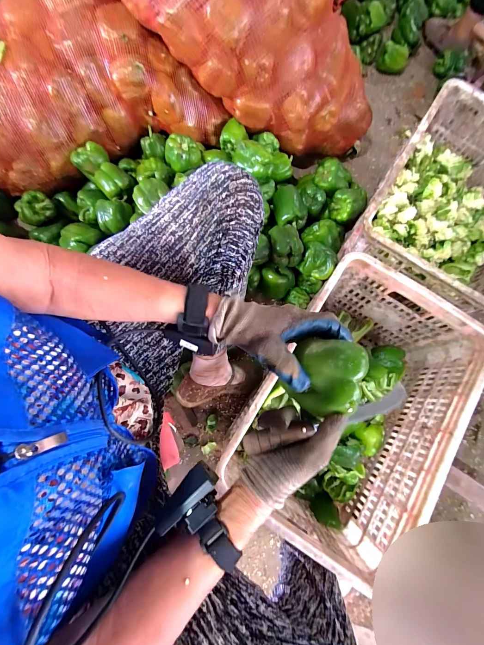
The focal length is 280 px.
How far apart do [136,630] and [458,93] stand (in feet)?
3.84

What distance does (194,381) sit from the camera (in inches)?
23.35

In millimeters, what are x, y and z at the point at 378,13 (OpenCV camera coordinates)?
(480, -1077, 987)

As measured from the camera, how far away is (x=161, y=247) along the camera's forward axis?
37.4 centimetres

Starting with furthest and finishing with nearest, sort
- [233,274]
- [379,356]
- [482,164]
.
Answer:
[482,164]
[379,356]
[233,274]

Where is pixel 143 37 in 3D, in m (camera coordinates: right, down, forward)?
(-0.225, -0.658, 0.678)

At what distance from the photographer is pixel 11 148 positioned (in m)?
0.70

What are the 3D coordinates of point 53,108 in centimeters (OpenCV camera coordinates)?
(-44.7, -50.9, 70.3)

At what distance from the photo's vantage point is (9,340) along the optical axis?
0.680 feet

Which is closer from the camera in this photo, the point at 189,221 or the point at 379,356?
the point at 189,221

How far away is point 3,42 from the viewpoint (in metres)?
0.65

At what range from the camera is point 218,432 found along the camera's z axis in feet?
2.38

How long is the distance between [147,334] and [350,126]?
845mm

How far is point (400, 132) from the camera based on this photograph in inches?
39.06

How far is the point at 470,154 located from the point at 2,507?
47.07 inches

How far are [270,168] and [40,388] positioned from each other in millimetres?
736

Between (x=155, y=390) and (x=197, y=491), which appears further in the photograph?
(x=155, y=390)

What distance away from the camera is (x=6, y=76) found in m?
0.66

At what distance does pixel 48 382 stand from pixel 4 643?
148mm

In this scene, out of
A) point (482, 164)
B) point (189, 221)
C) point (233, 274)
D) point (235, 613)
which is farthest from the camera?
point (482, 164)

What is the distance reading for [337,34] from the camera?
2.434 feet

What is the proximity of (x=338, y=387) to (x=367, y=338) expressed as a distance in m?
0.58

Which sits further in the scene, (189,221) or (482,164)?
(482,164)
